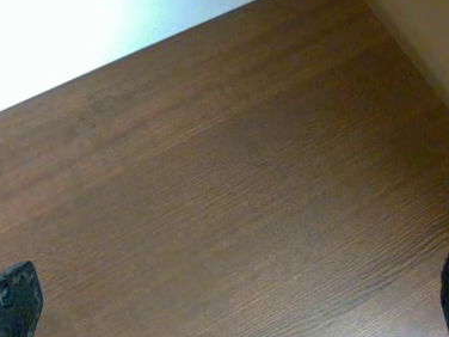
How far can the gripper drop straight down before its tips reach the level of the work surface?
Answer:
The tips are 372 mm up.
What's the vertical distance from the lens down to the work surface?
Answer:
The camera is at 473 mm.
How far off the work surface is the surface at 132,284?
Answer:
Its height is 0 mm.
